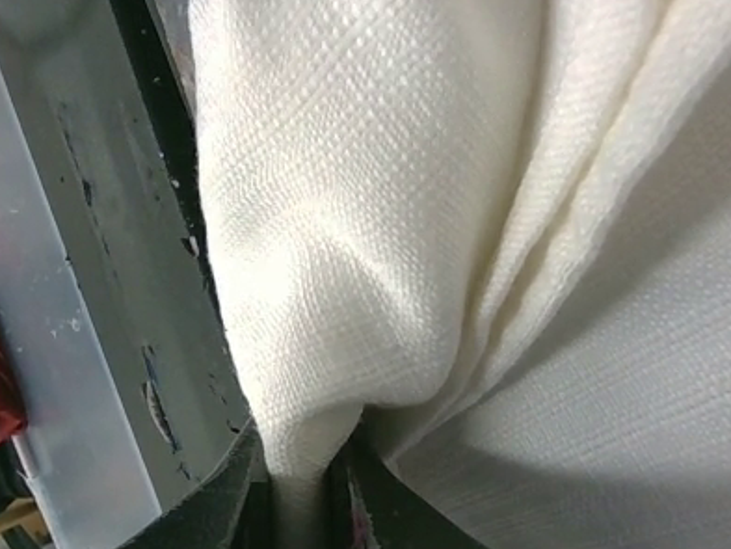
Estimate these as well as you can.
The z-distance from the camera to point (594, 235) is 0.091 meters.
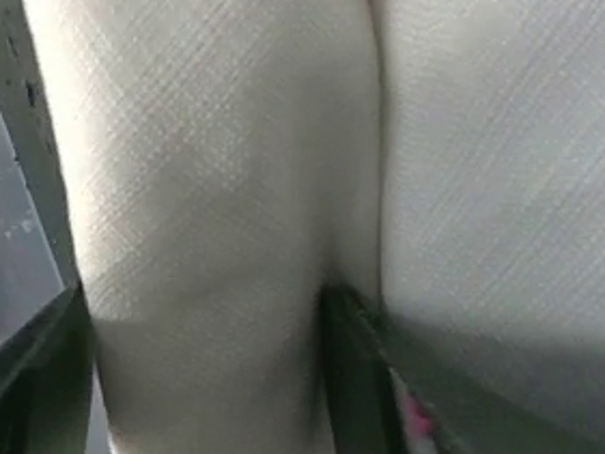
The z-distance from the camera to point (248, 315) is 0.129 meters.
